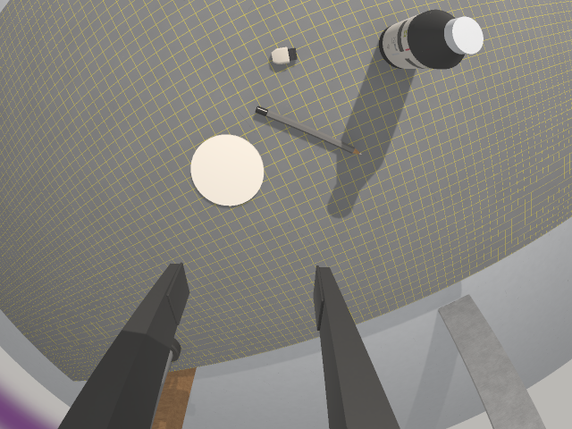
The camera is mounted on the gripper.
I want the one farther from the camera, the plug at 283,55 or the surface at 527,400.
The surface at 527,400

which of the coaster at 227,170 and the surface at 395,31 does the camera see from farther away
The coaster at 227,170

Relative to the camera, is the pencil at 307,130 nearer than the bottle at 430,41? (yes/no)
No

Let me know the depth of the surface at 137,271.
442 millimeters

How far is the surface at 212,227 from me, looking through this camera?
402 millimeters

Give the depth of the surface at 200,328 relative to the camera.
501 millimeters

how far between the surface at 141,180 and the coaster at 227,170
127 millimeters

